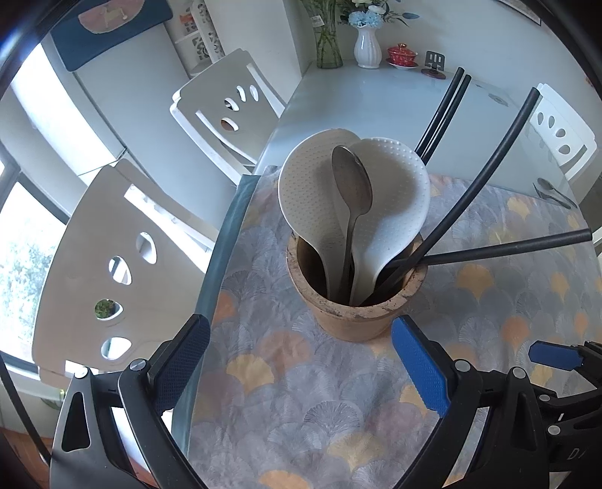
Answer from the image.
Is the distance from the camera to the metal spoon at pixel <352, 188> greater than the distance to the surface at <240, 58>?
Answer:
No.
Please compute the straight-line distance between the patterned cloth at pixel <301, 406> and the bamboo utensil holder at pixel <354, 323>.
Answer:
Taking depth into account, the patterned cloth at pixel <301, 406> and the bamboo utensil holder at pixel <354, 323> are 13.8 centimetres apart.
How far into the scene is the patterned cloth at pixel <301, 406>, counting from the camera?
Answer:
The patterned cloth at pixel <301, 406> lies at roughly 20.1 centimetres from the camera.
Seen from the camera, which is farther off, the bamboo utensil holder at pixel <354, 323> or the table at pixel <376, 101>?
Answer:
Ranking the bamboo utensil holder at pixel <354, 323> and the table at pixel <376, 101> by depth, the farther comes out as the table.
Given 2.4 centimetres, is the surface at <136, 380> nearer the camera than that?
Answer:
No.
